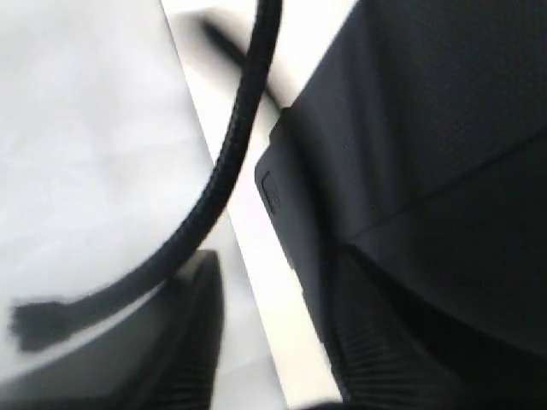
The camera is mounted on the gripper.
- Quick check: how far is pixel <156, 187> from pixel <82, 212>?
1: 300 mm
2: 80 mm
3: 155 mm
- 2
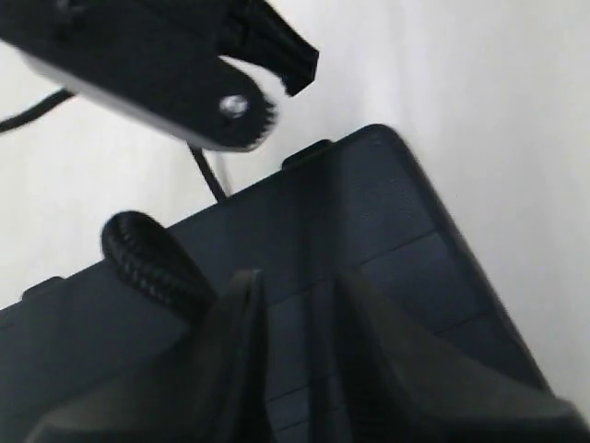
- Quick check: how far is the ribbed lid at <388, 212> from pixel <458, 25>?
1: 672 mm
2: 150 mm
3: 408 mm
4: 248 mm
- 2
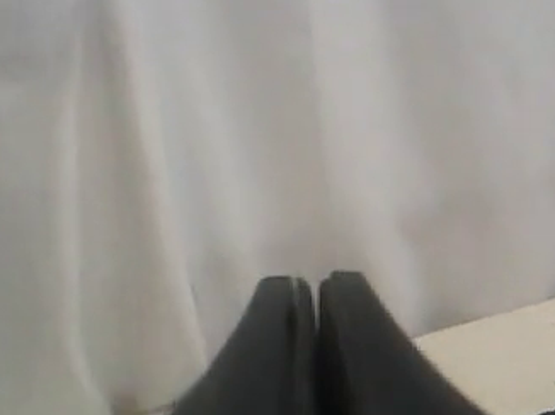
- Quick check: how far is pixel <157, 295> from pixel <70, 312>?
1: 69 mm
2: 37 mm
3: 129 mm
- 1
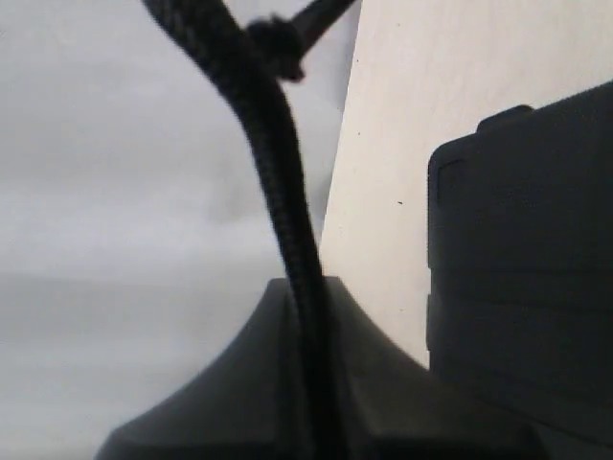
- Quick check: how far is pixel <128, 95> from pixel <423, 54>?
1: 246 mm
2: 89 mm
3: 408 mm
4: 148 mm
- 1
